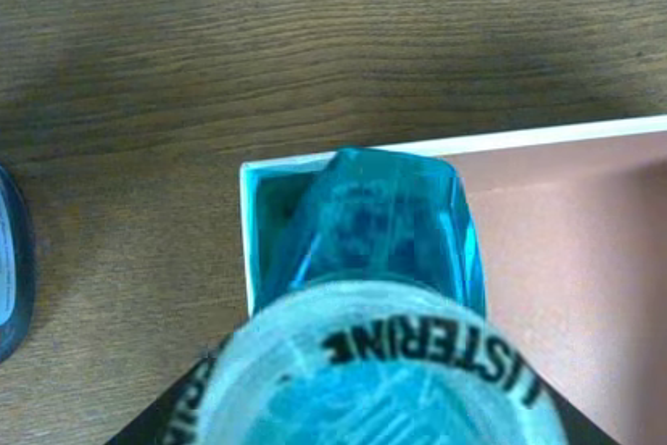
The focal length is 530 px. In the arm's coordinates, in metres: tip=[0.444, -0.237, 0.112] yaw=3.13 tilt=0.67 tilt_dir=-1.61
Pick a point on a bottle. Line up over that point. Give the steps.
Bottle: pixel (379, 241)
Where the gripper would land: (359, 370)
Error right in the image: about 0.003 m
Error up in the image: about 0.022 m
Image right, in the arm's axes = (cos(yaw), sin(yaw)) = (cos(3.13), sin(3.13)) = (-1.000, 0.012)
Image up, in the arm's axes = (-sin(yaw), cos(yaw)) = (-0.012, -1.000)
Move = error right * image right + error up * image up = 0.003 * (-1.000, 0.012) + 0.022 * (-0.012, -1.000) = (-0.003, -0.022) m
New position = tip + move = (0.444, -0.237) + (-0.003, -0.022) = (0.441, -0.259) m
Length of the move = sqrt((-0.003)^2 + (-0.022)^2) = 0.022 m
Lined up to begin with (within 0.02 m)? 0.022 >= 0.02, so no
